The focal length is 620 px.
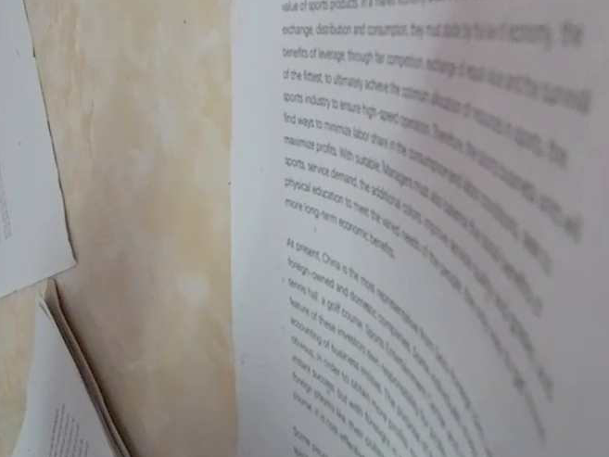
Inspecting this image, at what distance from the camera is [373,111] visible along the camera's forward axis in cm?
16.7

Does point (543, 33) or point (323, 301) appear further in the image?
point (323, 301)

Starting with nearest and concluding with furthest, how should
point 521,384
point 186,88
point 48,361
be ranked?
point 521,384, point 186,88, point 48,361

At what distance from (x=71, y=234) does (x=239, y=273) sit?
0.521 ft

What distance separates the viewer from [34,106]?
36.8 centimetres

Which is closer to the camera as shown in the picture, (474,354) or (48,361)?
(474,354)

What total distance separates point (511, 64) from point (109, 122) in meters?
0.21

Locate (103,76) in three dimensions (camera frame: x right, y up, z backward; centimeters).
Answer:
(-9.1, 6.7, -29.5)

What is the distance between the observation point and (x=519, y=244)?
0.456ft

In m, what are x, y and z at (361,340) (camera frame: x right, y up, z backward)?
(0.018, -0.030, -0.187)

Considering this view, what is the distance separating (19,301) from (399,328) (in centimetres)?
34.5

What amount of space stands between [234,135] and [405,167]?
0.263ft

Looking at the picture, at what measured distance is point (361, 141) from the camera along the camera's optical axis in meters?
0.17

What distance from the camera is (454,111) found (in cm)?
14.6

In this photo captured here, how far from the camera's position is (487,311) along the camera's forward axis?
0.491 ft

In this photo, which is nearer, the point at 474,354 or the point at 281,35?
the point at 474,354

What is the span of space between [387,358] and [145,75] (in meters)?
0.15

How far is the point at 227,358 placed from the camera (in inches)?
9.82

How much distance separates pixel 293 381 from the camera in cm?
21.8

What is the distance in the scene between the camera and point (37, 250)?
1.306 feet

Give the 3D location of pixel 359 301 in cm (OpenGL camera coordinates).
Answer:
(1.7, -1.9, -18.5)

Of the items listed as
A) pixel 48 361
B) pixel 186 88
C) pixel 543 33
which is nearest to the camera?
pixel 543 33

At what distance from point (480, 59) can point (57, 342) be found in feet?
1.04
